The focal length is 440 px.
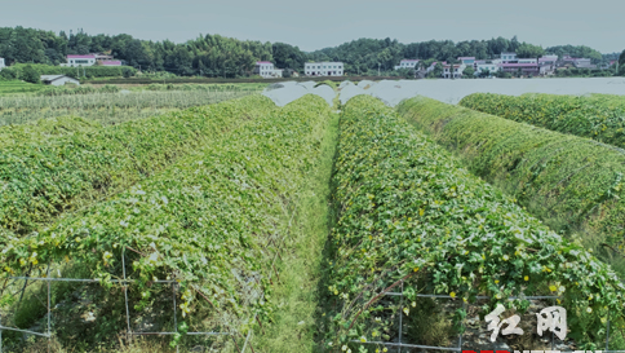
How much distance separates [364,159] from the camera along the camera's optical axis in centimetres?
1064

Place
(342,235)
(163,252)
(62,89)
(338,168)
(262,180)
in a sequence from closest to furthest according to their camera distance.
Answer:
1. (163,252)
2. (342,235)
3. (262,180)
4. (338,168)
5. (62,89)

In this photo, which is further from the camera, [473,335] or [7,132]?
[7,132]

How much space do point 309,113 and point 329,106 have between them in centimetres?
1531

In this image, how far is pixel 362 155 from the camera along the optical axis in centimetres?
1098

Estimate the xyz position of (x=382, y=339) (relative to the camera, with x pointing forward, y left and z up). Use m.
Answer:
(5.48, -0.88, -2.04)

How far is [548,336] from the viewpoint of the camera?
557 centimetres

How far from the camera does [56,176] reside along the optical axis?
10.2 meters

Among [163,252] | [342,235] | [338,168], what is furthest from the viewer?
[338,168]

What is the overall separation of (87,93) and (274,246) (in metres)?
44.9

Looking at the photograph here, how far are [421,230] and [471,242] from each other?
925 millimetres

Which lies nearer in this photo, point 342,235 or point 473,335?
point 473,335

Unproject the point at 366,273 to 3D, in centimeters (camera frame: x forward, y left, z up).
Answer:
(580, -71, -129)

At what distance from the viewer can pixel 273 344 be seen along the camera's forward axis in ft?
18.5

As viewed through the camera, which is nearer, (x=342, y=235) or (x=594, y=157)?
(x=342, y=235)

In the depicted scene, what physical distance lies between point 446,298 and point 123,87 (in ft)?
222

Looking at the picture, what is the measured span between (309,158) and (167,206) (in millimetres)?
7818

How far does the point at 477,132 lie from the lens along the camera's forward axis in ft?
50.6

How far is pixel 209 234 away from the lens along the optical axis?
6347 mm

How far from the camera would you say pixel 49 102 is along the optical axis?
35.0m

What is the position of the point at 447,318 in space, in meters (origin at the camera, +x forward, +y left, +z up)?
(5.67, -1.74, -1.83)

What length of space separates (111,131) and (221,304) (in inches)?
400

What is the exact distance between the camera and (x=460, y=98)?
31921mm
